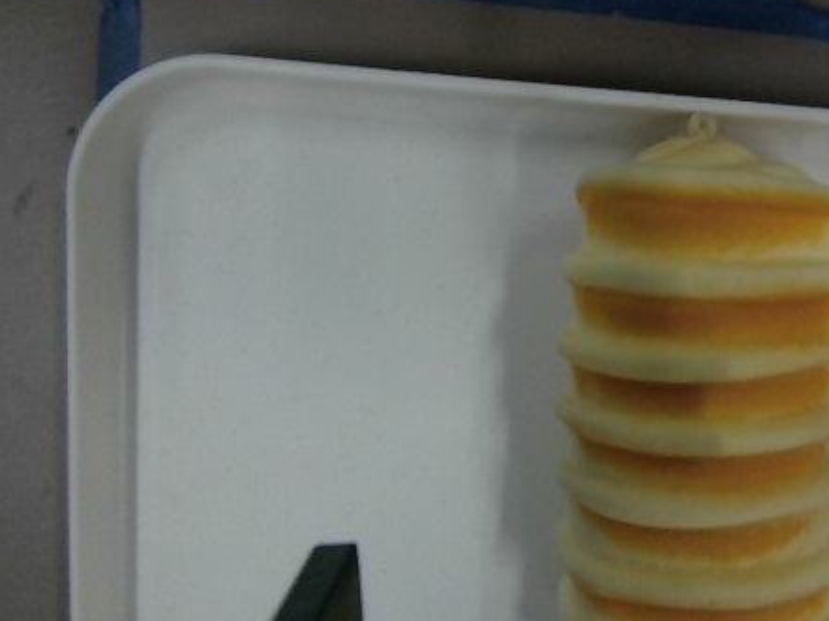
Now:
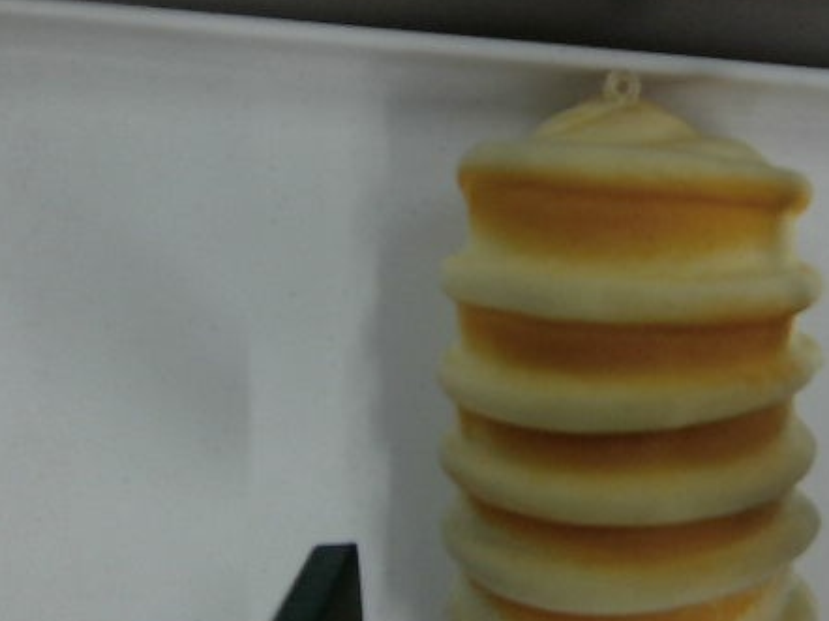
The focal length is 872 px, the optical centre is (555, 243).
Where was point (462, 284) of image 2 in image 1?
[582, 272]
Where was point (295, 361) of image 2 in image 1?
[437, 340]
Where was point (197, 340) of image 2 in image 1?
[362, 322]
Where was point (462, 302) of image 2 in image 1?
[581, 287]
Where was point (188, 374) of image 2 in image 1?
[353, 349]
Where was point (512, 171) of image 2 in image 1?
[623, 186]
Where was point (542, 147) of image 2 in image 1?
[645, 168]
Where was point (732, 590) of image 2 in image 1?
[788, 511]
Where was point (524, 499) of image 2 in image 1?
[628, 436]
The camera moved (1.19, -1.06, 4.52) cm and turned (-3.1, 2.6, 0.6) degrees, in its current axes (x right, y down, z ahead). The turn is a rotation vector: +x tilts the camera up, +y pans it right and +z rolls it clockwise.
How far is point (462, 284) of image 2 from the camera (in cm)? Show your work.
Same point in image 1: (582, 272)
Lens distortion: small
Corrected for the turn = (582, 272) rotated by (3.1, -2.6, -0.6) degrees = (542, 225)
Shift in x = 542 - 462 = 80 px
Pixels from centre = 542 - 555 = -13 px
Depth = (focal length · move right - pixels from centre · move ahead) / shift = (872 · 1.19 - (-13) · 4.52) / 80 = (1037.68 - (-58.76)) / 80 = 1096.44 / 80 = 13.7 cm
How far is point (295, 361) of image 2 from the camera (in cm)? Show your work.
Same point in image 1: (437, 340)
Lens distortion: small
Corrected for the turn = (437, 340) rotated by (3.1, -2.6, -0.6) degrees = (398, 294)
Shift in x = 398 - 295 = 103 px
Pixels from centre = 398 - 555 = -157 px
Depth = (focal length · move right - pixels from centre · move ahead) / shift = (872 · 1.19 - (-157) · 4.52) / 103 = (1037.68 - (-709.64)) / 103 = 1747.32 / 103 = 17.0 cm
